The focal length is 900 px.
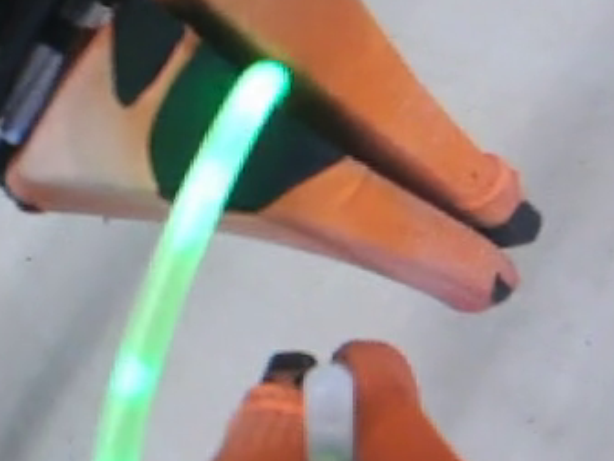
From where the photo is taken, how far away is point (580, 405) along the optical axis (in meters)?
0.378

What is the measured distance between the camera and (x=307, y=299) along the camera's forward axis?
497 mm

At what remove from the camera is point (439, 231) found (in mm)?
168

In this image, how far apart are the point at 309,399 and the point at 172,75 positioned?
0.237 ft

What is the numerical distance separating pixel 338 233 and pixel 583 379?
25.5 cm

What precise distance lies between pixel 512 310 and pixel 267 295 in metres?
0.156

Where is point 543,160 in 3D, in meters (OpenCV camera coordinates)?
(0.115, -0.034, 0.435)

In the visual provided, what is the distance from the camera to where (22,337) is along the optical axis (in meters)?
0.668

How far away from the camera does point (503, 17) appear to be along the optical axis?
48.7 cm

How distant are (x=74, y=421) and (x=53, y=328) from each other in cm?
8.3

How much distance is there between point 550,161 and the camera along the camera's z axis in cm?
43.2

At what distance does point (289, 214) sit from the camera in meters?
0.156

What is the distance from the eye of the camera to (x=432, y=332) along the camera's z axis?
43.7 cm

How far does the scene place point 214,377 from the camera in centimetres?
52.0

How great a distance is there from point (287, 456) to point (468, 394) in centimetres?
33.5

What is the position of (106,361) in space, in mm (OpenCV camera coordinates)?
(-130, 85, 595)

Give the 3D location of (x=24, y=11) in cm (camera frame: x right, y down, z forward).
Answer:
(-4.8, -3.8, 15.4)

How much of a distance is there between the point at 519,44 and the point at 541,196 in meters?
0.094
